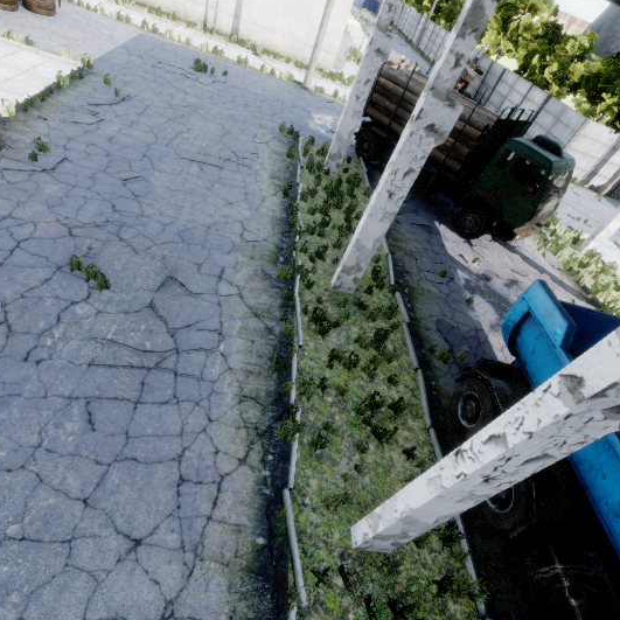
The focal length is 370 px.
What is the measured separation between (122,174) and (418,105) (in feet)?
26.7

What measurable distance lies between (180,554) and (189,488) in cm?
84

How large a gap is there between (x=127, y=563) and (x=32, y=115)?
41.8 feet

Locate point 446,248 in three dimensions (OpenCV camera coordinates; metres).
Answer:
(5.01, -2.26, 13.83)

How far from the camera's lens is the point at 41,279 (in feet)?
23.7

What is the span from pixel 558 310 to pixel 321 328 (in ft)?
14.6

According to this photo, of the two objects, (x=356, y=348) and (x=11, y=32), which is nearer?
(x=356, y=348)

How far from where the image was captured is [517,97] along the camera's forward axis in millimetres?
32643

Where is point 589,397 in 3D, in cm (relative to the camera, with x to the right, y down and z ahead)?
(204, 64, 276)

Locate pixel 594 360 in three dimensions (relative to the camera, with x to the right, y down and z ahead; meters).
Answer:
(2.09, 0.37, 2.78)

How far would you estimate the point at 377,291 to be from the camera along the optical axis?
10.6m

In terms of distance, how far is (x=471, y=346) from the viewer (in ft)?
33.4

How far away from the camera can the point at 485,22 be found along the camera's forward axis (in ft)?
19.9

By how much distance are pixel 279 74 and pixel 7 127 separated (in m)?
16.4

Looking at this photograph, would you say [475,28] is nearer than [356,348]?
Yes

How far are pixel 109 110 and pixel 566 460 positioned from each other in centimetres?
1610

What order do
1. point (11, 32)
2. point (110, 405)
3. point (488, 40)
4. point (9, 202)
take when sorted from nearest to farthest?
point (110, 405) → point (9, 202) → point (11, 32) → point (488, 40)

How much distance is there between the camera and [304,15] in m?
24.6

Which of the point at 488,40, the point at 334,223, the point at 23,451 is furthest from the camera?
the point at 488,40

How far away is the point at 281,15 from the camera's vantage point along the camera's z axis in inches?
967

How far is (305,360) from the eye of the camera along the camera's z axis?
7974mm

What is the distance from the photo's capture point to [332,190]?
44.3 ft

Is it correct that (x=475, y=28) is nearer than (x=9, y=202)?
Yes
